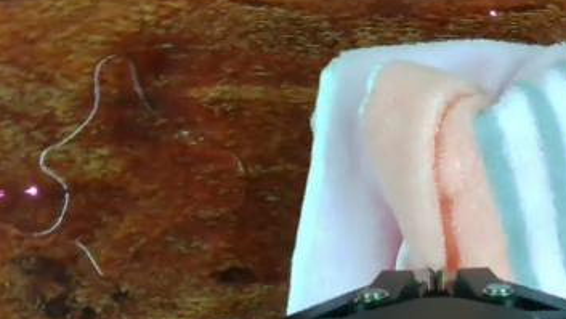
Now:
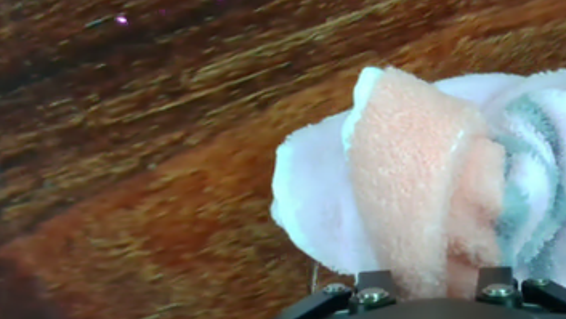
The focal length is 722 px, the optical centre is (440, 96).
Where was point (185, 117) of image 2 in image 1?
out of view
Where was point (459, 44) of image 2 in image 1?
[218, 1]
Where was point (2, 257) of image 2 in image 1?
out of view
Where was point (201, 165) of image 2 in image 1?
out of view
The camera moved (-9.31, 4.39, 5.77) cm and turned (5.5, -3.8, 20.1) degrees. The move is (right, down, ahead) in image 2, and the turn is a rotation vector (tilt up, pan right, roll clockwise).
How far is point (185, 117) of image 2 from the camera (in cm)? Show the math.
Same point in image 1: out of view, so can't triangulate
Estimated depth ≈ 29.7 cm
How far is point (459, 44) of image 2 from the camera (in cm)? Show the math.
Same point in image 1: (218, 1)
Lens distortion: small
Without the rotation = (218, 1) rotated by (-5.5, 3.8, -20.1) degrees = (262, 142)
Parallax in x = 262 − 459 = -197 px
Pixels from centre = 262 − 440 = -178 px
Depth = (focal length × move right − pixels from centre × move ahead) ÷ parallax = (722 × (-9.31) − (-178) × 5.77) ÷ (-197) = (-6721.82 − (-1027.06)) ÷ (-197) = -5694.76 ÷ (-197) = 28.9 cm
